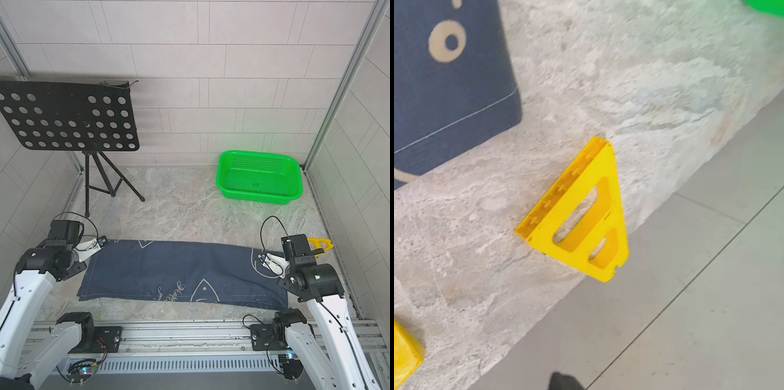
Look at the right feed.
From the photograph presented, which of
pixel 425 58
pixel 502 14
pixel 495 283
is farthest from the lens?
pixel 495 283

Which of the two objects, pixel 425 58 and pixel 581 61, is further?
pixel 581 61

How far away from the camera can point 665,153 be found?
1.353ft

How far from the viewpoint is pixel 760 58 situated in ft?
1.519

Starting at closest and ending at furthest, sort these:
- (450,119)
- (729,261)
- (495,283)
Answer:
1. (450,119)
2. (495,283)
3. (729,261)

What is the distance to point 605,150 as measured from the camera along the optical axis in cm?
32.0

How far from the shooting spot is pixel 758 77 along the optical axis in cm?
47.4

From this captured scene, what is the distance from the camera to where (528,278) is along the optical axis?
0.338 metres

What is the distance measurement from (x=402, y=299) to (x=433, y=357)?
68mm

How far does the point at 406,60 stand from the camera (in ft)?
0.569

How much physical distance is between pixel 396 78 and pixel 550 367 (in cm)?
31.9

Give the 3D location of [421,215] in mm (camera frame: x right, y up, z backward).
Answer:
(-106, -14, -232)

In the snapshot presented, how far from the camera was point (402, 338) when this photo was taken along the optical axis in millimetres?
243

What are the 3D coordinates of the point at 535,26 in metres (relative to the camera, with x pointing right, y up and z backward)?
(-0.033, 0.100, -0.245)

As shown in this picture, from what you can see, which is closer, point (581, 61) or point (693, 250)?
point (581, 61)

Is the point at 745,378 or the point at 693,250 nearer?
the point at 745,378

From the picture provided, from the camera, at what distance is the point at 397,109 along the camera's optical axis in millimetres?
179

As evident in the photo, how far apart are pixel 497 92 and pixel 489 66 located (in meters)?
0.015

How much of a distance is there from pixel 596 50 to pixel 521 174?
10.0cm

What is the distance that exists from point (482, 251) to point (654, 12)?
21.5 cm

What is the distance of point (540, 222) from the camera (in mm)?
298

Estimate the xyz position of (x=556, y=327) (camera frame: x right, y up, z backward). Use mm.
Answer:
(-36, -131, -427)

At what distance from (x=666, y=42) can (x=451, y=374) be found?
0.312 metres
